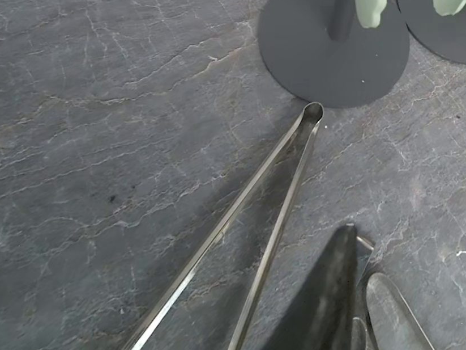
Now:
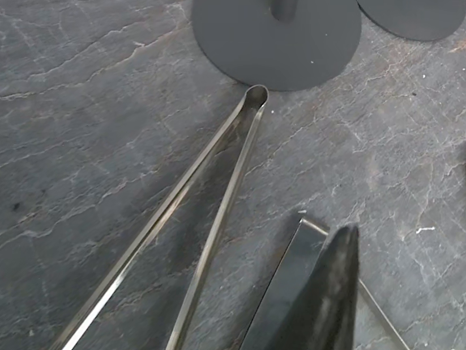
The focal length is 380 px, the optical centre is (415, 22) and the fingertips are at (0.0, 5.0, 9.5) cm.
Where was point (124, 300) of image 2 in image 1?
[195, 292]
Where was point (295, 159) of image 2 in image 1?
[345, 174]
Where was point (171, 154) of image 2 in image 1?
[237, 161]
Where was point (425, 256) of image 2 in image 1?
[464, 279]
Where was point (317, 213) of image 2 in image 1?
[364, 227]
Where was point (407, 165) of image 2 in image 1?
[450, 187]
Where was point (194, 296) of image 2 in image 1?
[255, 295]
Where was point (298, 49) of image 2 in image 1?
[350, 69]
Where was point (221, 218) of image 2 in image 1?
[279, 225]
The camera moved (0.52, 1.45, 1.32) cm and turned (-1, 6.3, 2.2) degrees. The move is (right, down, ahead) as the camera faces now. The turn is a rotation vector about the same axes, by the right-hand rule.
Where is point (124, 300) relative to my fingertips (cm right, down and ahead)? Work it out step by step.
Match in image 1: (195, 292)
Lens distortion: small
With the camera's turn undone = (195, 292) rotated by (1, -6.3, -2.2) degrees = (150, 311)
Parallax in x = 150 − 124 = 26 px
Pixels from centre = 150 − 415 = -265 px
Depth = (focal length × move right − pixels from centre × move ahead) / parallax = (380 × 0.52 − (-265) × 1.32) / 26 = (197.6 − (-349.8)) / 26 = 547.4 / 26 = 21.1 cm
Right of the camera ≈ -16.2 cm
Down from the camera ≈ 14.5 cm
From the fingertips = (right, down, depth) − fingertips = (-16.2, 14.5, 21.1) − (0.0, 5.0, 9.5) = (-16.2, 9.5, 11.6) cm
If I closed now, would that point be between the fingertips? no
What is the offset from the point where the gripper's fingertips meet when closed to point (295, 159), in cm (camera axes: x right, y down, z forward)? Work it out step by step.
Match in image 1: (345, 174)
Lens distortion: small, but non-square pixels can throw off triangulation
Estimated depth ≈ 27.8 cm
Right of the camera ≈ -8.8 cm
Down from the camera ≈ 9.4 cm
From the fingertips = (right, down, depth) − fingertips = (-8.8, 9.4, 27.8) − (0.0, 5.0, 9.5) = (-8.8, 4.4, 18.3) cm
If I closed now, would that point be between the fingertips? no
